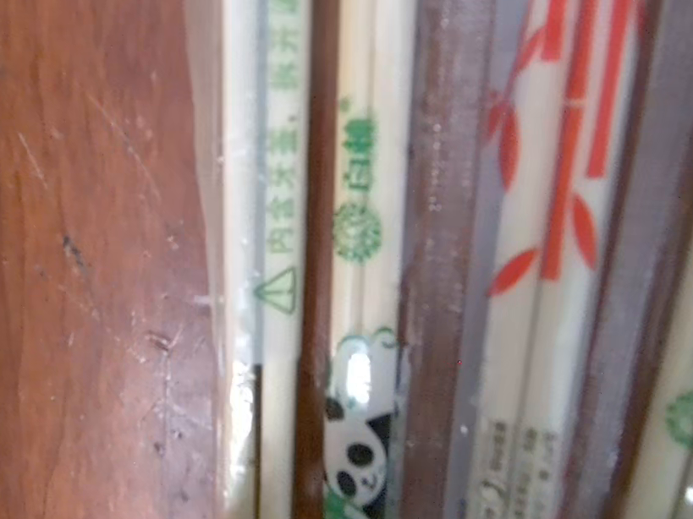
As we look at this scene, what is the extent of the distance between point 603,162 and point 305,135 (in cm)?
3.7

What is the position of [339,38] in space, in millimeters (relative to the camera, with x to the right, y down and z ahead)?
(-2, -27, 77)

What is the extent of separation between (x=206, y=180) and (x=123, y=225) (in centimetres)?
1.7

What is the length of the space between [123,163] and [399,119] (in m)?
0.04

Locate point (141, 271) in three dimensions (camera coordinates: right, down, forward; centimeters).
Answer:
(-3.4, 0.2, 9.0)

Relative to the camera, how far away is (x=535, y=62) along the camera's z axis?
74mm

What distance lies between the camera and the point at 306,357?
8.8cm

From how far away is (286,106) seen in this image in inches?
3.09

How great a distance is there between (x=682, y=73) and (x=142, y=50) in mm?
69

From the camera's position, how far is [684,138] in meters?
0.07

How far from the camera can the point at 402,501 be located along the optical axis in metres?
0.09

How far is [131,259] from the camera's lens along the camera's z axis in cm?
8.9

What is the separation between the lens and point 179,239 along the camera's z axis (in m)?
0.09

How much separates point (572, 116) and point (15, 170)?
8.5 cm

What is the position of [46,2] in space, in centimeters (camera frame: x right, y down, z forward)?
(-4.7, -3.7, 8.3)

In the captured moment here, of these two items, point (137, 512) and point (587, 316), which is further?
point (137, 512)

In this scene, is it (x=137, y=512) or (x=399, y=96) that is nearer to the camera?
(x=399, y=96)

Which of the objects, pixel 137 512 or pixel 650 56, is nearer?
pixel 650 56

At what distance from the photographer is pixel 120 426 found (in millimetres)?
97

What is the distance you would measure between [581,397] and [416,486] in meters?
0.03

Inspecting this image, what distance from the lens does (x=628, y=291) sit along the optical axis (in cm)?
7.9
